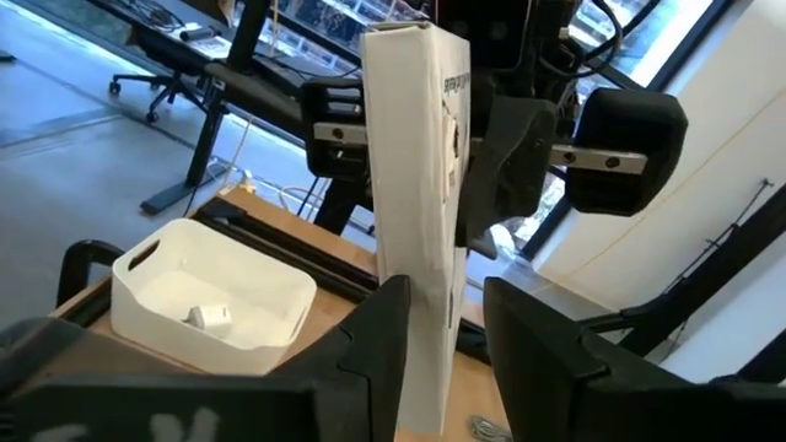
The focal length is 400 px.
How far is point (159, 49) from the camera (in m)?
2.594
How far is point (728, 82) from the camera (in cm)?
246.6
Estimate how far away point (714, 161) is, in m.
2.633
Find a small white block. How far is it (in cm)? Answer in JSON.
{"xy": [210, 316], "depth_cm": 44.9}
